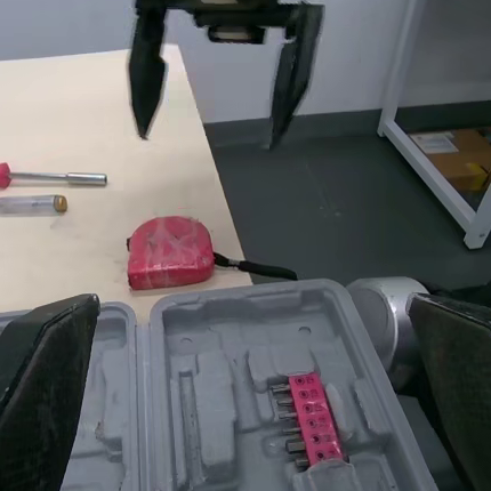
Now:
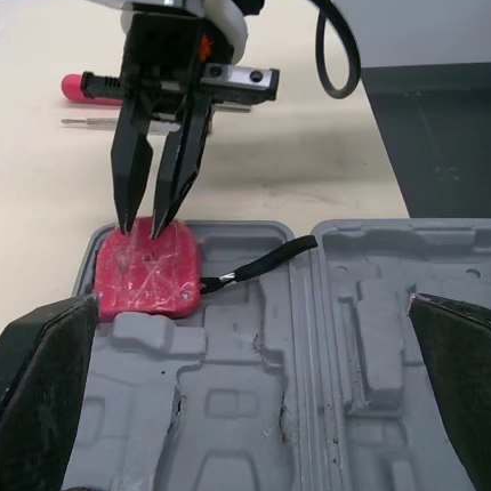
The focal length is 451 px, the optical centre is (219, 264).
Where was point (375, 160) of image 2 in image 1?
[220, 227]
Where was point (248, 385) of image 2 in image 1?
[89, 478]
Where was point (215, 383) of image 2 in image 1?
hidden
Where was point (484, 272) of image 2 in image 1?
[314, 328]
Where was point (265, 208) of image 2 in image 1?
[116, 285]
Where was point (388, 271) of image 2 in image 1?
[228, 338]
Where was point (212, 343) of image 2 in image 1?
hidden
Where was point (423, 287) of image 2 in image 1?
[259, 350]
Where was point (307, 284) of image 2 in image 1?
[146, 364]
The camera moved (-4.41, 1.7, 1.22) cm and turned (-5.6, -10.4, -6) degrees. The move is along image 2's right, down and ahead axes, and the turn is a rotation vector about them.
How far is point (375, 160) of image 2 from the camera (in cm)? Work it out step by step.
In image 1: (220, 227)
Lens distortion: small
With the camera's turn undone = (220, 227) rotated by (5.6, 10.4, 6) degrees = (310, 186)
Shift in x = 310 - 375 = -65 px
Pixels from centre = 310 - 219 = 91 px
Depth = (focal length × move right - pixels from centre × move ahead) / shift = (451 × (-4.41) - 91 × 1.22) / (-65) = (-1988.91 - 111.02) / (-65) = -2099.93 / (-65) = 32.3 cm
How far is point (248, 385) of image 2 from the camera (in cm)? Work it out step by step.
In image 1: (89, 478)
Lens distortion: small
With the camera's turn undone = (89, 478) rotated by (5.6, 10.4, 6) degrees = (160, 410)
Shift in x = 160 - 248 = -88 px
Pixels from centre = 160 - 219 = -59 px
Depth = (focal length × move right - pixels from centre × move ahead) / shift = (451 × (-4.41) - (-59) × 1.22) / (-88) = (-1988.91 - (-71.98)) / (-88) = -1916.93 / (-88) = 21.8 cm
